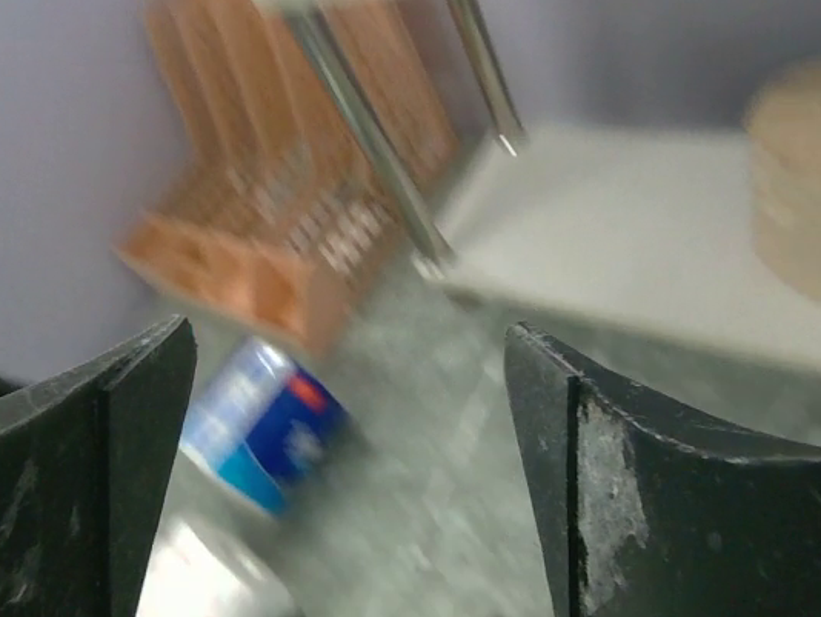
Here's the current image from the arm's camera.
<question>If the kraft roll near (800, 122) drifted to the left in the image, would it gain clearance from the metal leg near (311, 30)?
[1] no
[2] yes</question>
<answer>1</answer>
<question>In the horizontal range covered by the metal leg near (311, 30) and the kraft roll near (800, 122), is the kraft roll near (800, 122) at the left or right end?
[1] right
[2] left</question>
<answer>1</answer>
